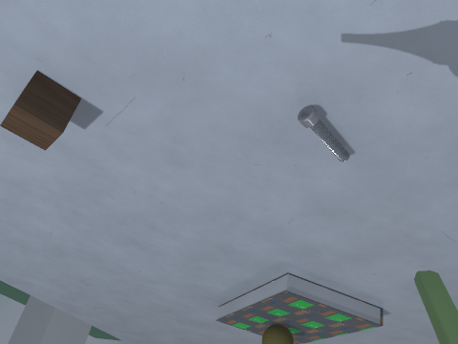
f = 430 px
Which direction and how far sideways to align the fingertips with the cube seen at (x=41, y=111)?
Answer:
11.5cm left
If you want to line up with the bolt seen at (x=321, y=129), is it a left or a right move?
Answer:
right
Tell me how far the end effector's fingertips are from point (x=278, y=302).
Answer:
43.6cm
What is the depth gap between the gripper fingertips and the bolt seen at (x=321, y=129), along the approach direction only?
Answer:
16.2cm
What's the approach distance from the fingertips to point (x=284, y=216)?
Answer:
21.4cm
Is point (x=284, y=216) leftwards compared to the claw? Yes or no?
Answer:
no
